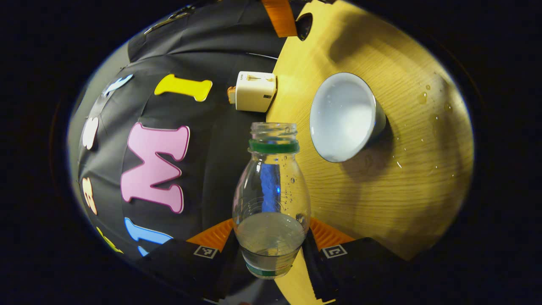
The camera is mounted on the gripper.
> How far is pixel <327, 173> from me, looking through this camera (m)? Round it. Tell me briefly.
In this image, the depth of pixel <327, 173> is roughly 0.18 meters.
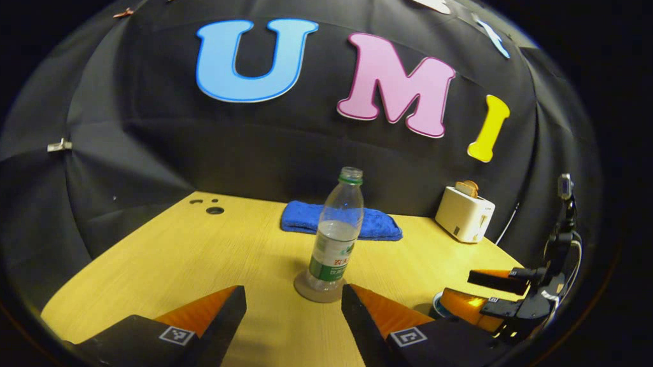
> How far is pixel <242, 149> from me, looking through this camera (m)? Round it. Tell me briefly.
In this image, the depth of pixel <242, 149> is roughly 0.40 meters.
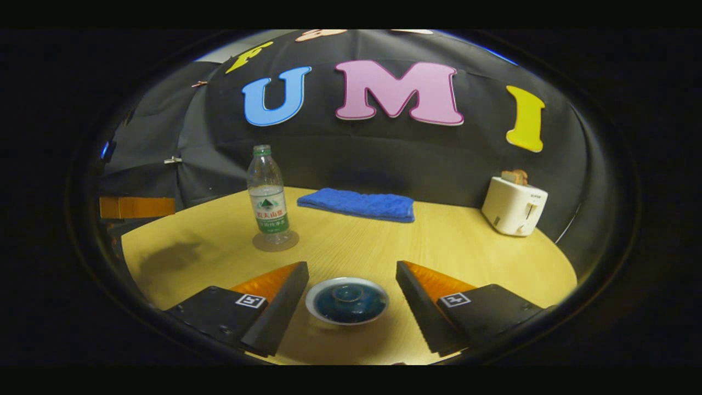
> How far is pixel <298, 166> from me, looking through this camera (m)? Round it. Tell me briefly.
In this image, the depth of pixel <298, 166> is roughly 0.67 meters.
